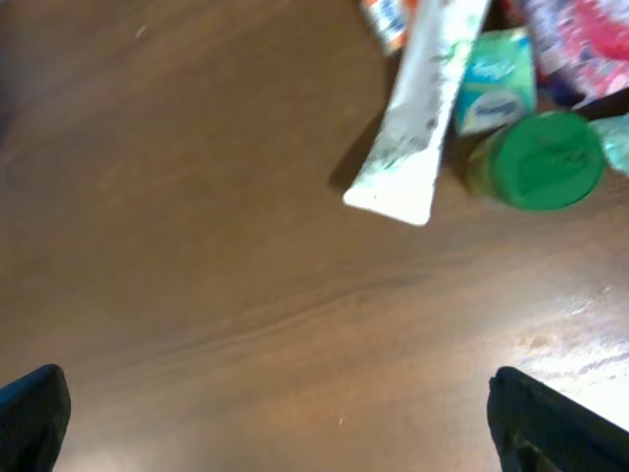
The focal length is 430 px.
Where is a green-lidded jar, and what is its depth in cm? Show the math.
Pixel: (535, 165)
Edges: (524, 119), (546, 210)
Size in the image = sqrt((546 - 524)**2 + (210 - 119)**2) = 94 px
Physical size ~ 6.3 cm
Distance = focal length * physical size / size in the image = 430 * 6.3 / 94 = 28.8 cm
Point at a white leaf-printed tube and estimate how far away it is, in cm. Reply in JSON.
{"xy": [392, 189], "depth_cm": 35.8}
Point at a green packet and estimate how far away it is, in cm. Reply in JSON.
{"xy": [497, 96], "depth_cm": 33.5}
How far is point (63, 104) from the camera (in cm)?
44.0
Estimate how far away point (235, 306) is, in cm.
42.0
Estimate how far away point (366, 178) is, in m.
0.360
